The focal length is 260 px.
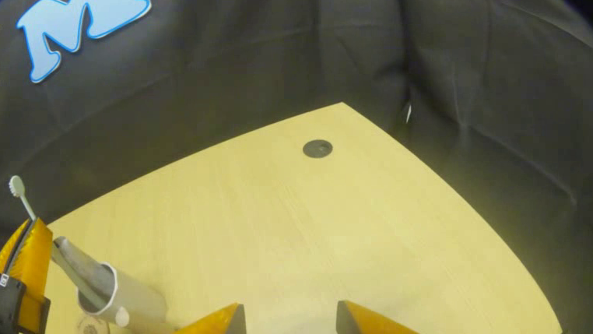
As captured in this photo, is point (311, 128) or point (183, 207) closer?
point (183, 207)

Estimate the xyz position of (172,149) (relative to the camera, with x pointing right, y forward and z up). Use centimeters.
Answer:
(-30.5, 56.3, 5.6)

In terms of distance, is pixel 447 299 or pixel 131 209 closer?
pixel 447 299

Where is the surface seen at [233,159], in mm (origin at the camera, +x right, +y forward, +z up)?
(-129, 503, 18)

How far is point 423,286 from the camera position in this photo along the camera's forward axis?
0.24 m

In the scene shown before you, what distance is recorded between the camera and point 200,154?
0.54 m

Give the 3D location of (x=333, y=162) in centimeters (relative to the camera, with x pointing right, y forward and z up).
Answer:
(6.7, 44.7, 1.0)

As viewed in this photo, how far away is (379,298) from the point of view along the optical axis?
24.2 centimetres

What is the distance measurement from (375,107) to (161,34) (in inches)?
23.69

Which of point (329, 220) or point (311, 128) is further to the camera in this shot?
point (311, 128)

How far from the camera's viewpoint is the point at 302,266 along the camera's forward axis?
29.5 centimetres

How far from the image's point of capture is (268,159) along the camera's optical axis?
19.10 inches

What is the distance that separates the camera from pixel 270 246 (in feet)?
1.07

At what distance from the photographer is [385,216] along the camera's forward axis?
33.7 centimetres

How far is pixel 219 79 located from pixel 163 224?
37.5 cm

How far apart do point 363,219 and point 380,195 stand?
59 millimetres

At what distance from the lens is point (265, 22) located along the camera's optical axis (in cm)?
48.8

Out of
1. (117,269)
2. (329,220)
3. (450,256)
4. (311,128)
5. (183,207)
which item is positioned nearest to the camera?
(117,269)

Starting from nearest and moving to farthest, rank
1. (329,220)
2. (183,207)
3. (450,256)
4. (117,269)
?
(117,269)
(450,256)
(329,220)
(183,207)

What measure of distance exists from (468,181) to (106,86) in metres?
0.84

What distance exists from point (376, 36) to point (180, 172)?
2.031 feet

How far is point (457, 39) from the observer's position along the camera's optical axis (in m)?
0.38

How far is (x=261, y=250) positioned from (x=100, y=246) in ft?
1.14
